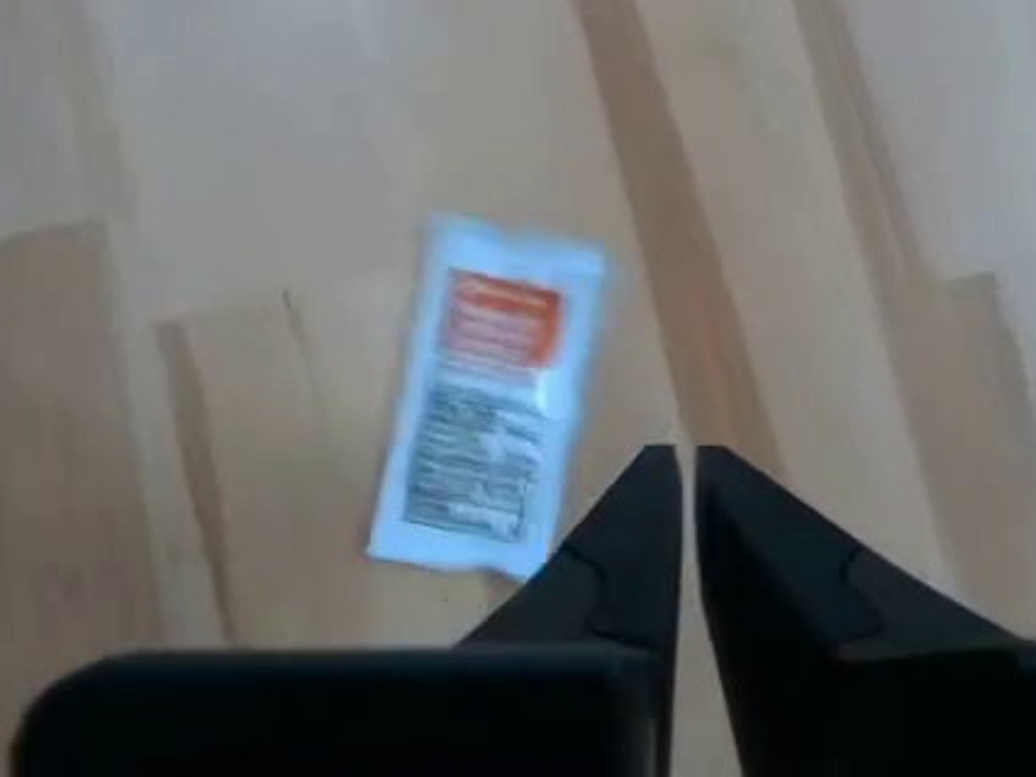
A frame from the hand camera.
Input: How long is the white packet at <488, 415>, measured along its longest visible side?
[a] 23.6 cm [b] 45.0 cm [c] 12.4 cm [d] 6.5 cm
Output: d
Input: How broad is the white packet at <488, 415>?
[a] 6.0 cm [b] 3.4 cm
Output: b
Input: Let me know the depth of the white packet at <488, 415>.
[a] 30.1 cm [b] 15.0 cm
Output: b
